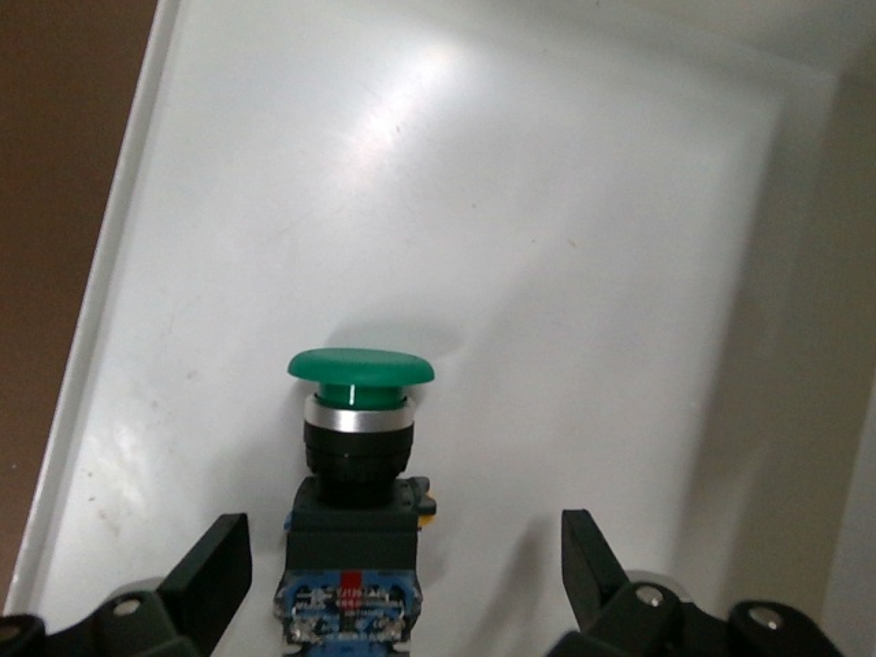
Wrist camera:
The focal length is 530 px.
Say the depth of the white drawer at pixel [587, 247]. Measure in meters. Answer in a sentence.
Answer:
That's 0.170 metres.
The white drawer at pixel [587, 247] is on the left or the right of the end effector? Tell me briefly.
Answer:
Right, no doubt.
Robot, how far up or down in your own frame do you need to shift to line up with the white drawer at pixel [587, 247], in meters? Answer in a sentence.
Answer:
You need 0.085 metres up.
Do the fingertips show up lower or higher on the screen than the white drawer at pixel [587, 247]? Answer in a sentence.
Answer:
In the picture, the fingertips appear lower than the white drawer at pixel [587, 247].
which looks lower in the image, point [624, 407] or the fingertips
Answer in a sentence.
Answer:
In the image, the fingertips appear lower than point [624, 407].
